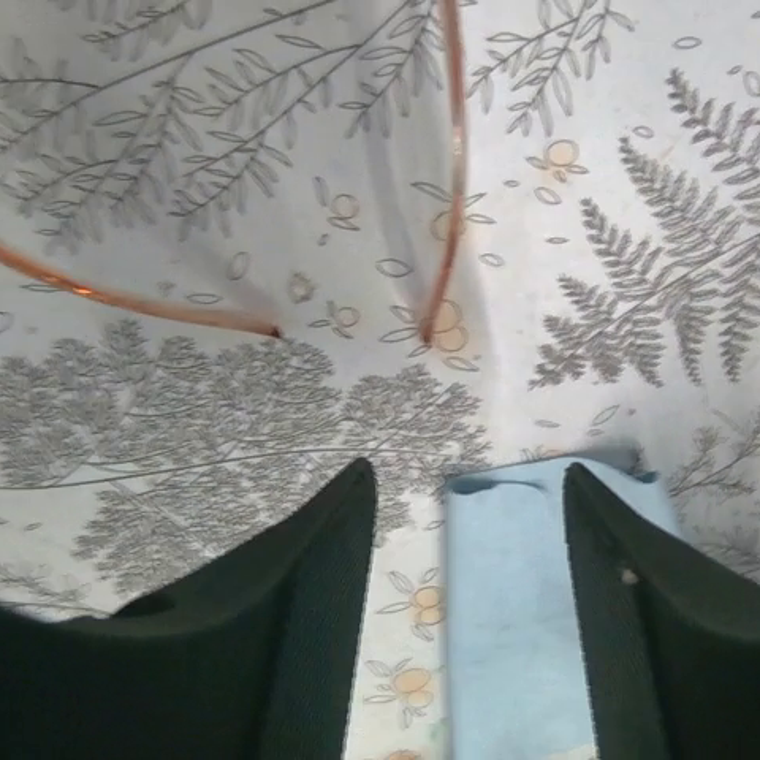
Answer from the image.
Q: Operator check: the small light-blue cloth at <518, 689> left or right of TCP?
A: right
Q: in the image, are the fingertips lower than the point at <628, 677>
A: no
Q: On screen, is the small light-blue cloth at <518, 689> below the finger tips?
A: yes
